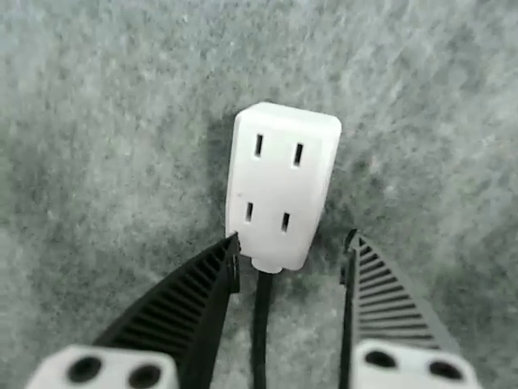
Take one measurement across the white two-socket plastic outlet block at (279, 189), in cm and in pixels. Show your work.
Physical span: about 3.2 cm
Opposite edges: (227, 179), (325, 199)
Span in pixels = sqrt((325 - 227)^2 + (199 - 179)^2) = 100 px
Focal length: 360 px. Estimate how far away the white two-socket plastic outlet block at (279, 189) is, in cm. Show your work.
Distance from the camera = focal length * physical span / span in pixels = 360 * 3.2 / 100 = 11.5 cm
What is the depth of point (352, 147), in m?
0.121
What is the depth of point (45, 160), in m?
0.135
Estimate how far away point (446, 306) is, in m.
0.133
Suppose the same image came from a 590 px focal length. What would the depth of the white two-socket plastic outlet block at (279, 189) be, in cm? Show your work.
Distance from the camera = focal length * physical span / span in pixels = 590 * 3.2 / 100 = 18.9 cm
